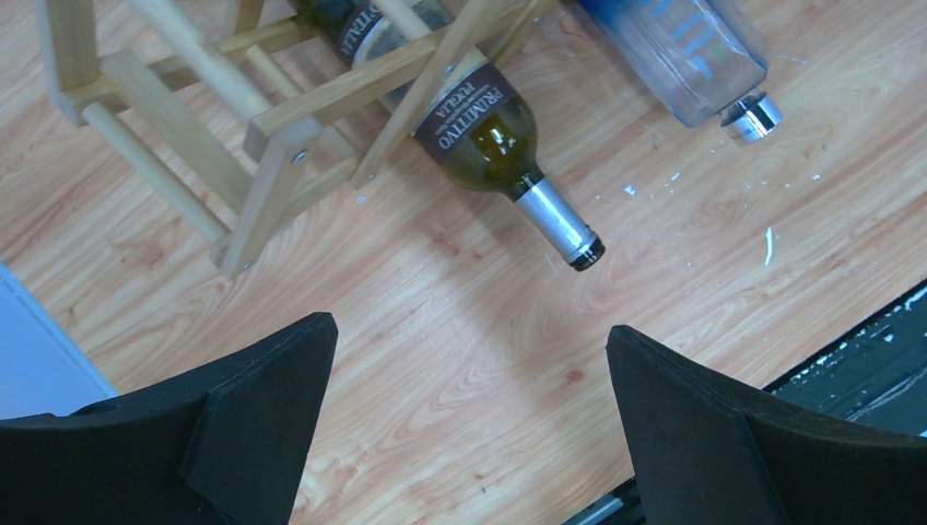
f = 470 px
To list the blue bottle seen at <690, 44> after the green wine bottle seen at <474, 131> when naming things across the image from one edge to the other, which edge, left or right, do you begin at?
left
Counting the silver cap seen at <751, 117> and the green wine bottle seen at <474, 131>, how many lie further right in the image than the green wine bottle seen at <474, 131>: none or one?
one
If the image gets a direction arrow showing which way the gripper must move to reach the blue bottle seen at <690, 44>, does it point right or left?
right
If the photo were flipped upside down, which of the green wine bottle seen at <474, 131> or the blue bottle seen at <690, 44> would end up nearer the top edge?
the green wine bottle
